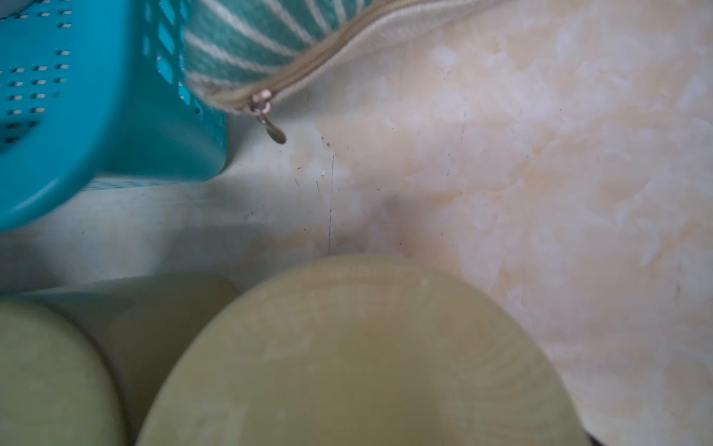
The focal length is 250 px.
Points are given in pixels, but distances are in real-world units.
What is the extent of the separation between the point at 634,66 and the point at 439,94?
127 millimetres

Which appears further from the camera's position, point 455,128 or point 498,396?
point 455,128

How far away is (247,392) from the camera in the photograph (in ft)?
0.169

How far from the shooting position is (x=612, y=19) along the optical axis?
0.533 feet

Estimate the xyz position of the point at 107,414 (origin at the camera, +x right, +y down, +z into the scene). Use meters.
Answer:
(-0.067, 0.049, 0.067)

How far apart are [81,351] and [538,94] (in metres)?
0.238

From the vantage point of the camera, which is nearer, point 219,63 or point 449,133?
point 219,63

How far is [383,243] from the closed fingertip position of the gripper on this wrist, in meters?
0.071

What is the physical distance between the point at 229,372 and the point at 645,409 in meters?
0.222

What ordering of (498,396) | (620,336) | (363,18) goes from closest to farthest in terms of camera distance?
(498,396) → (363,18) → (620,336)

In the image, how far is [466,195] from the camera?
15.5cm

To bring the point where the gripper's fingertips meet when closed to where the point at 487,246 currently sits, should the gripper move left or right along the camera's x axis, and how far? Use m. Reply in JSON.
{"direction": "right", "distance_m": 0.079}

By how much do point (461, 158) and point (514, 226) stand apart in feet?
0.166

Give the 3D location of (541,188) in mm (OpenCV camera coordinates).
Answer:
(114, -18, 155)

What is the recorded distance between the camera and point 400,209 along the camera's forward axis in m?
0.155

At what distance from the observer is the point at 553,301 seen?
0.487 ft

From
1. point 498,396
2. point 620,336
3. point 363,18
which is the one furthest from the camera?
point 620,336

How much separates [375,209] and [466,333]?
104 millimetres

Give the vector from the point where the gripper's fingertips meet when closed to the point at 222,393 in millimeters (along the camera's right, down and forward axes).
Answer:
(-28, -17, -44)

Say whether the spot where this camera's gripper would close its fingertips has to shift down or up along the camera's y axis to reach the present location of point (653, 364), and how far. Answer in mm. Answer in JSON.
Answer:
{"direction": "down", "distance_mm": 28}

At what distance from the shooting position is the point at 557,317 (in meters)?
0.148

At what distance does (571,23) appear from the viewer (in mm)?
162

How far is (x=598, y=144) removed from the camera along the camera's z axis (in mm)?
156

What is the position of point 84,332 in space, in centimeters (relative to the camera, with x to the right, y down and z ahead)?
(-7.7, 3.0, 7.1)

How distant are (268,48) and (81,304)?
0.090 meters

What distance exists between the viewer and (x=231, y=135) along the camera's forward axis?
160mm

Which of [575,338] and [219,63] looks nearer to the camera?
[219,63]
